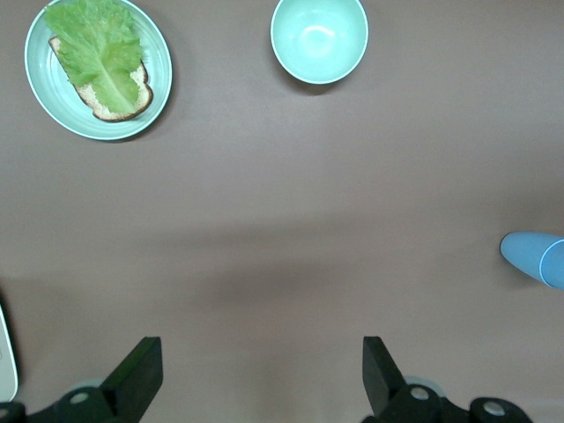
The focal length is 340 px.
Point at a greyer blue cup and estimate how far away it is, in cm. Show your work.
Position in the image: (535, 253)
Endpoints: (532, 232), (532, 277)
Size in the image = 277 - 232 = 45 px
Real size ≈ 7.7 cm
Depth = focal length × real size / size in the image = 340 × 7.7 / 45 = 58.2 cm
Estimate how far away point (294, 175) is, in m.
0.557
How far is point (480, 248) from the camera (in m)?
0.607
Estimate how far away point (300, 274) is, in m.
0.589
